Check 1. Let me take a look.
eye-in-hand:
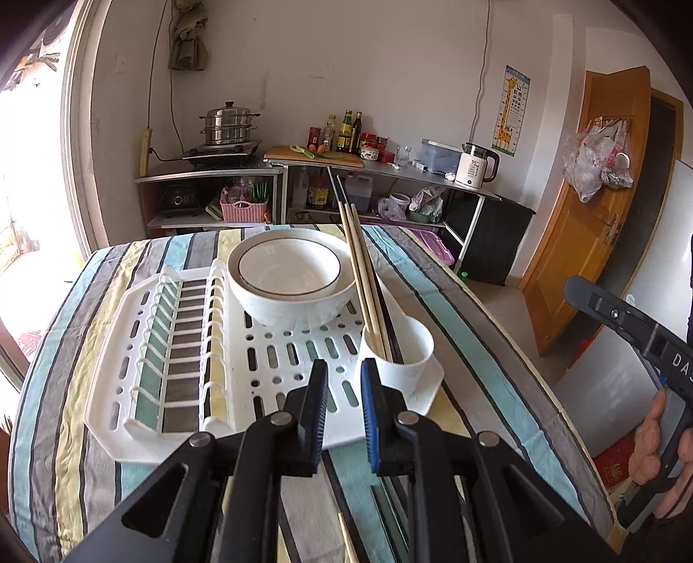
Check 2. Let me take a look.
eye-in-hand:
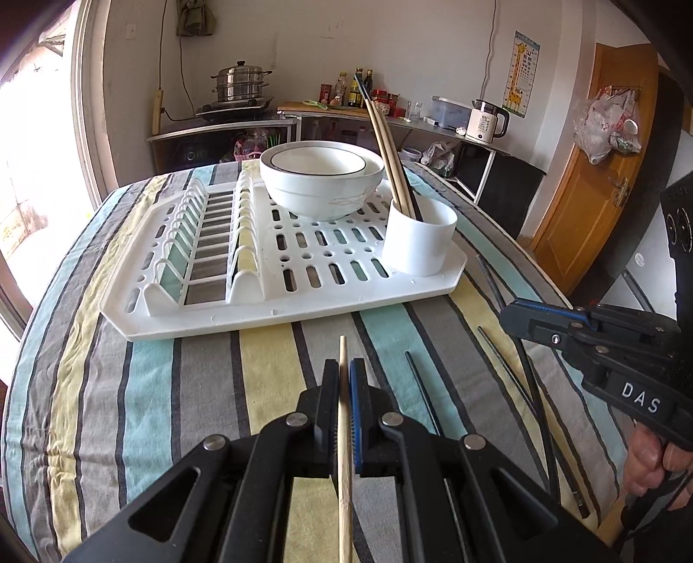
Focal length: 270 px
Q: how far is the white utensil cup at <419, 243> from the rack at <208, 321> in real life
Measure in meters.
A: Straight line: 0.193 m.
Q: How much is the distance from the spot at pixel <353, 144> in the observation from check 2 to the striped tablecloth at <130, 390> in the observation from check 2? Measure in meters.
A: About 1.540 m.
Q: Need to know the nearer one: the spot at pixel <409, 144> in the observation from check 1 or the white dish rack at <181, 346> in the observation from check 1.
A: That's the white dish rack at <181, 346> in the observation from check 1.
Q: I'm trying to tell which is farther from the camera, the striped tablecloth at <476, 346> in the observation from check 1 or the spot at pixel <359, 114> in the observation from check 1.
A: That's the spot at pixel <359, 114> in the observation from check 1.
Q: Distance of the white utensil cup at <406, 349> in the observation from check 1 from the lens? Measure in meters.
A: I'd estimate 0.260 m.
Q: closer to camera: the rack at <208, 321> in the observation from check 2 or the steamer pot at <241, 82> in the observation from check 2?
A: The rack is the nearer one.
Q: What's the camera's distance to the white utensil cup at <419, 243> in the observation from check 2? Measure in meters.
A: I'd say 0.233 m.
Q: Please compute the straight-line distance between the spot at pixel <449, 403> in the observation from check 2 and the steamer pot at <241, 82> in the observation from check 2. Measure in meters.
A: Just about 1.402 m.
